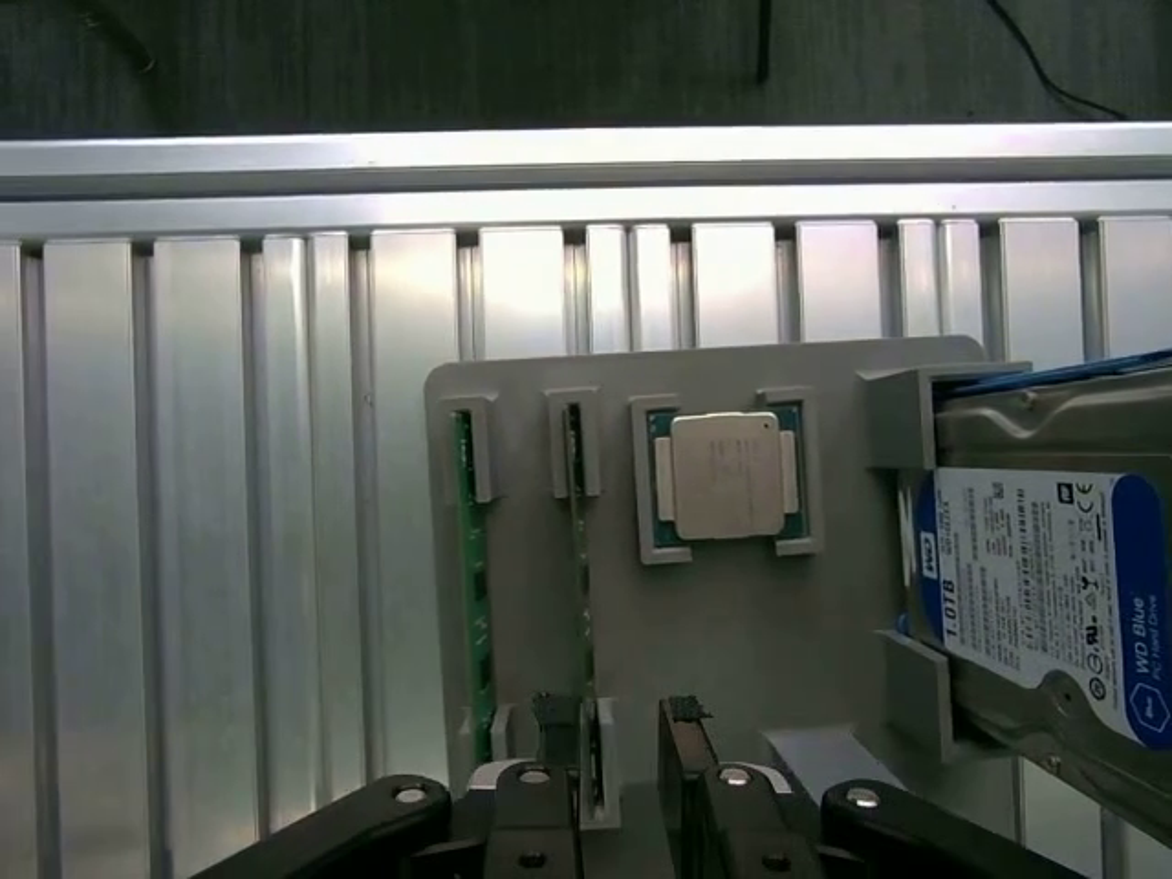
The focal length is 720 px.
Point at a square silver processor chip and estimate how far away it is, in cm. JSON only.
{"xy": [726, 456], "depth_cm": 24.8}
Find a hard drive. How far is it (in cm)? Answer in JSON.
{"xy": [1035, 530], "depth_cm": 18.5}
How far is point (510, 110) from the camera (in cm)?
113.0
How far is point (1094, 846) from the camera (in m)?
0.274
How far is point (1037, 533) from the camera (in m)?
0.184
